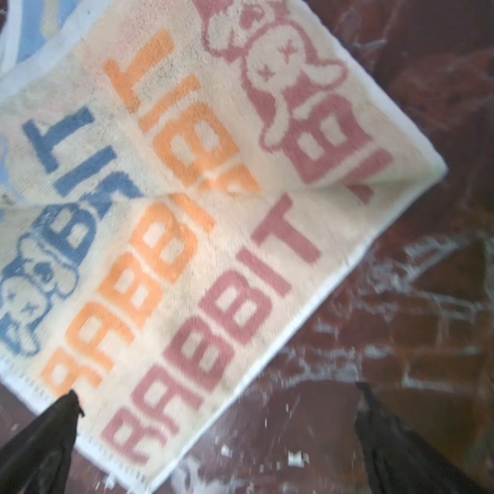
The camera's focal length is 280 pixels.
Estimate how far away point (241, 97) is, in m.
0.164
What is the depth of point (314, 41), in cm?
16.3
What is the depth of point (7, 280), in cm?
20.0
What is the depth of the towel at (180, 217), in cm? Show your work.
Physical span ≈ 24.1 cm
Opposite edges: (14, 65), (299, 326)
Span in the image = √((299 − 14)² + (326 − 65)²) = 386 px
Distance from the camera = focal length × physical span ÷ span in the image = 280 × 24.1 ÷ 386 = 17.5 cm
